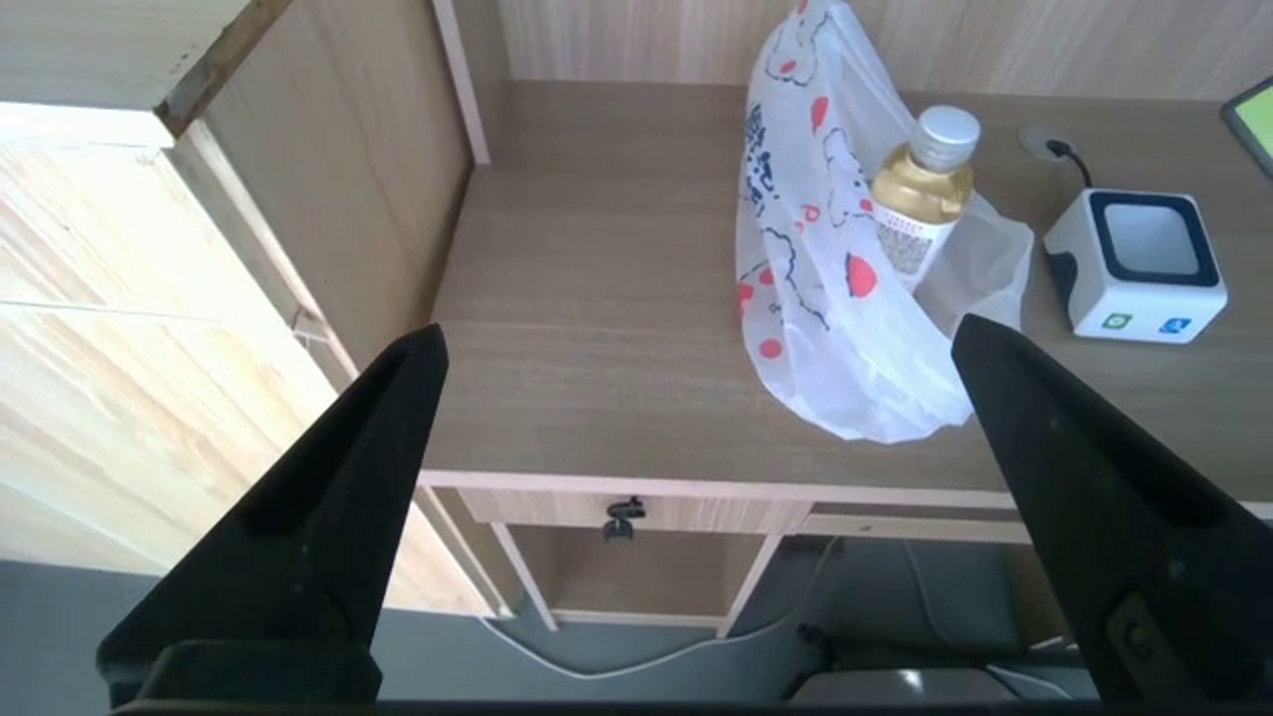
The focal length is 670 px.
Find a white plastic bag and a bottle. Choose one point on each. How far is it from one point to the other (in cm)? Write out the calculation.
White plastic bag: at (846, 339), depth ≈ 46.0 cm
Bottle: at (921, 187), depth ≈ 43.7 cm
Offset across the image ≈ 10.8 cm
Depth offset = 46.0 - 43.7 = 2.3 cm
Straight-line distance = √(offset across the image² + depth offset²) = √(10.8² + 2.3²) = 11.0 cm
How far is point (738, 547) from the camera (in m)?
0.89
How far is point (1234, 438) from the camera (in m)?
0.50
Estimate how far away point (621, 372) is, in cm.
52.5
